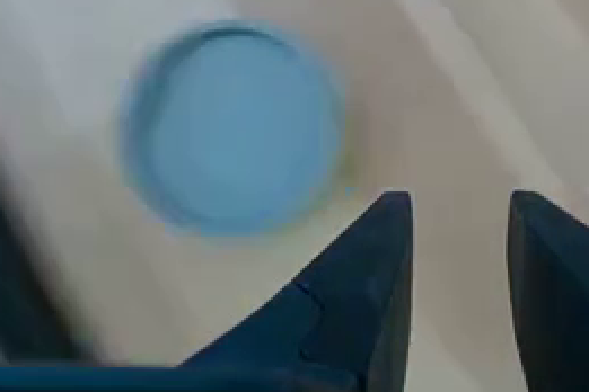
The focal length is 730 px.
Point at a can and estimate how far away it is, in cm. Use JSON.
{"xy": [233, 129], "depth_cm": 21.6}
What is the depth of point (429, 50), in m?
0.243
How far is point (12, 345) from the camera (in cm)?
22.8
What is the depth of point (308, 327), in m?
0.064
